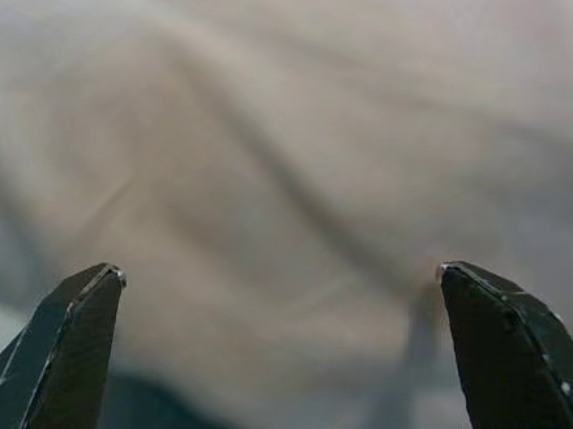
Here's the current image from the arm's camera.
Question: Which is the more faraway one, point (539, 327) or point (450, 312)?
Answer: point (450, 312)

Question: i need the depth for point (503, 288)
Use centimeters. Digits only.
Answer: 10.3

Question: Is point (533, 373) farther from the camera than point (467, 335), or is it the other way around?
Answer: point (467, 335)

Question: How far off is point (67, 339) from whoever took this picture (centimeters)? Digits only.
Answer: 7.9

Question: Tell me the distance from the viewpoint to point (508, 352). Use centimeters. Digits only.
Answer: 8.8

